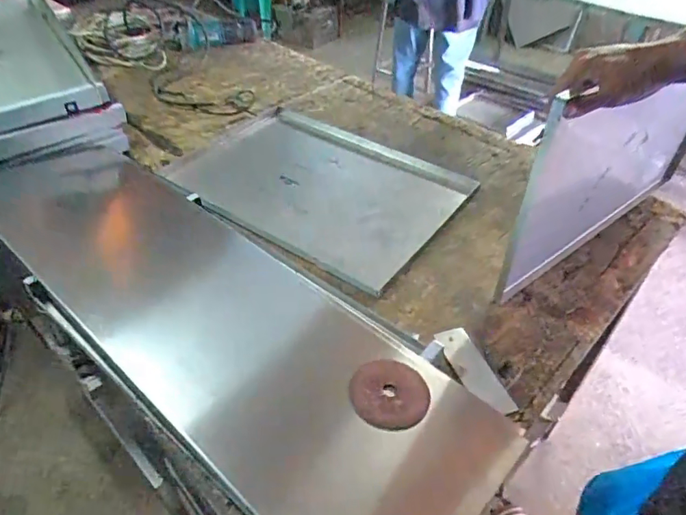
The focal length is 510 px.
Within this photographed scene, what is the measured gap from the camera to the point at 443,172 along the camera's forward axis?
1.01 m

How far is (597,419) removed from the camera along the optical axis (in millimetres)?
1539

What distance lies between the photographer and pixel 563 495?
1368mm

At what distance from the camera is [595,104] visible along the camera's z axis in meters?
0.54

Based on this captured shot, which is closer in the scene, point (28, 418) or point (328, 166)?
point (328, 166)

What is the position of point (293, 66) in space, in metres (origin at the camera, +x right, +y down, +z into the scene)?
(-0.136, -0.525, 1.392)

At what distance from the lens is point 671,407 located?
1.55m

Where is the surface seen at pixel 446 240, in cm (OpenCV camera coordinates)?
(17.4, -2.9, 85.6)

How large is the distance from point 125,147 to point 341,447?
1.05 m

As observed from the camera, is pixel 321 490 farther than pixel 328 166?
Yes

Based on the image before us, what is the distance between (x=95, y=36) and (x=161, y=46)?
17.3 centimetres

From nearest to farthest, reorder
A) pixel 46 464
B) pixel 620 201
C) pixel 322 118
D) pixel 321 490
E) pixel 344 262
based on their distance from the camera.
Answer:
pixel 344 262
pixel 620 201
pixel 322 118
pixel 46 464
pixel 321 490

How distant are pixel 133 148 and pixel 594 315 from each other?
909 mm

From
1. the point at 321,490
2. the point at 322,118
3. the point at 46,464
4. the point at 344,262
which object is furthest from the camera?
the point at 321,490

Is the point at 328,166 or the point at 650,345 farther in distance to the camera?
the point at 650,345

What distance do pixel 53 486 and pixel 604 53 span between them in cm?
157.8

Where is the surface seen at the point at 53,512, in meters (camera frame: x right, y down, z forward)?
(-0.762, 0.671, 1.334)

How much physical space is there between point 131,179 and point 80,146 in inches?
4.40

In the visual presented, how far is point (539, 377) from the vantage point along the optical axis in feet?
2.13

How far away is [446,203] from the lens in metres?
0.93

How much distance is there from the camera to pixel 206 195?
2.885 feet

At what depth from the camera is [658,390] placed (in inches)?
62.62

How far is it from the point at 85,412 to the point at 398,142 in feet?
3.77
